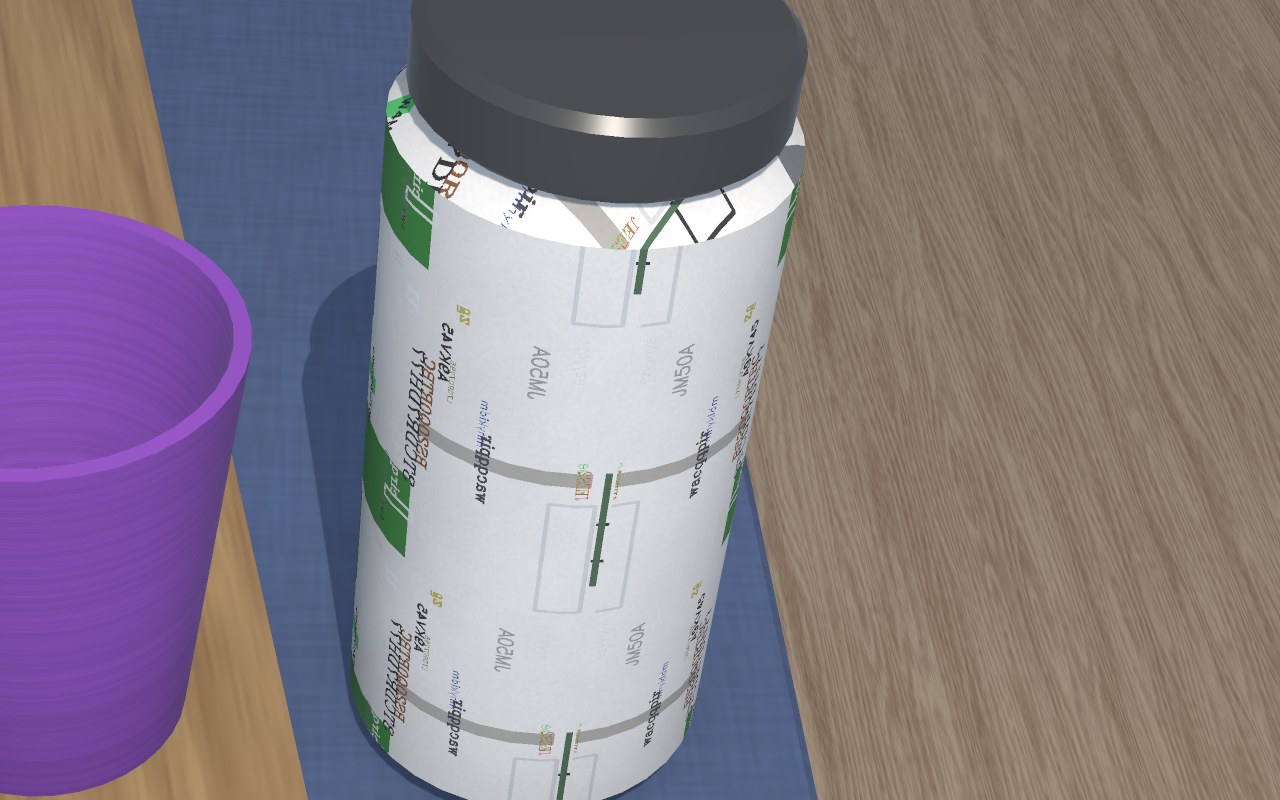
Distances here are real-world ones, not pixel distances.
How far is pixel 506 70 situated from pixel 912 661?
1430mm

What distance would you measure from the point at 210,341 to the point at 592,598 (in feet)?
0.265

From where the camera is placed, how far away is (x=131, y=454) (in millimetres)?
370

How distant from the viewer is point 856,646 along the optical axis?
1742 mm

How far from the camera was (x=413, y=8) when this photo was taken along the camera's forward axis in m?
0.358

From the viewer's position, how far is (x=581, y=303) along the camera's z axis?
0.355m

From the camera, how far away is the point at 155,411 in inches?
16.94

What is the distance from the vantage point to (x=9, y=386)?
0.431 metres

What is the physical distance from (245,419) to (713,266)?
18.2cm

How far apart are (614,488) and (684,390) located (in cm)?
2.1

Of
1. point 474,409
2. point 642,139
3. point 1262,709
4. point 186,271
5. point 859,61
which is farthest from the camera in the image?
point 859,61

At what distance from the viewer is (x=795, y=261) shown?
2104 millimetres

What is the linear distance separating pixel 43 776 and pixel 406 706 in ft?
0.215

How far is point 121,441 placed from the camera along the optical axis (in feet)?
1.436

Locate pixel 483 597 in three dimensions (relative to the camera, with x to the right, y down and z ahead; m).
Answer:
(-0.026, 0.033, 0.397)

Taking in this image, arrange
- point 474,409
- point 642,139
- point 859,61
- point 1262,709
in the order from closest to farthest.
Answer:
point 642,139 → point 474,409 → point 1262,709 → point 859,61

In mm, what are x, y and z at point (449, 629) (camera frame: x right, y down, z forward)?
(-33, 39, 405)

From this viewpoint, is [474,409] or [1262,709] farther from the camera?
[1262,709]

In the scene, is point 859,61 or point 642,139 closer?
point 642,139

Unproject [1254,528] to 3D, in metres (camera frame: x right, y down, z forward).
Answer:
(0.494, 0.103, 1.901)

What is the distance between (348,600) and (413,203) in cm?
13.4

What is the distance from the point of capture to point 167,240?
1.355ft

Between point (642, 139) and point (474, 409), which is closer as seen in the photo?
point (642, 139)
